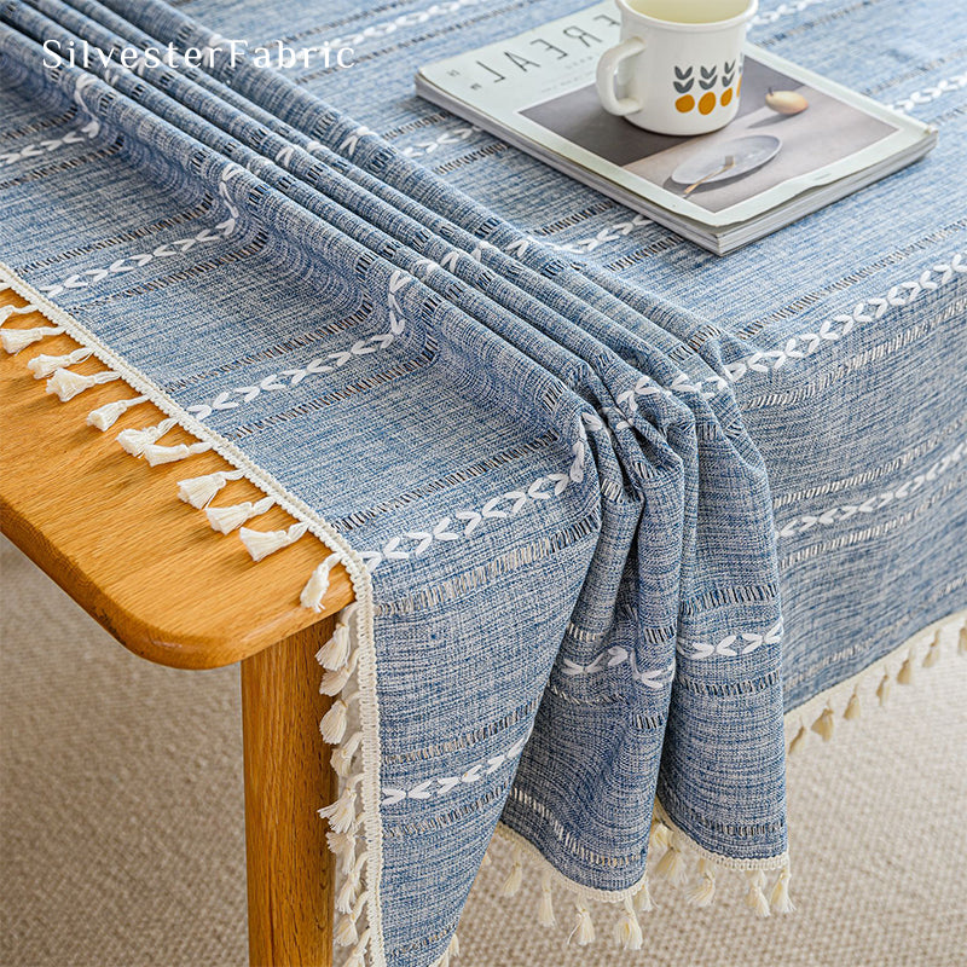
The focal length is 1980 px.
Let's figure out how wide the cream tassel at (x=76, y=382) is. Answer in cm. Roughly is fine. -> 1 cm
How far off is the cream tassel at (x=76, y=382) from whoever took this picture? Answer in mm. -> 970 mm
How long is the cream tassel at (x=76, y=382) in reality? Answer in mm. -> 36 mm
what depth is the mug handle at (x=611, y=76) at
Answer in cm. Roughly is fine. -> 114 cm
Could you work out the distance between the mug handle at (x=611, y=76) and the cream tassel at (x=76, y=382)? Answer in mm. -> 371 mm
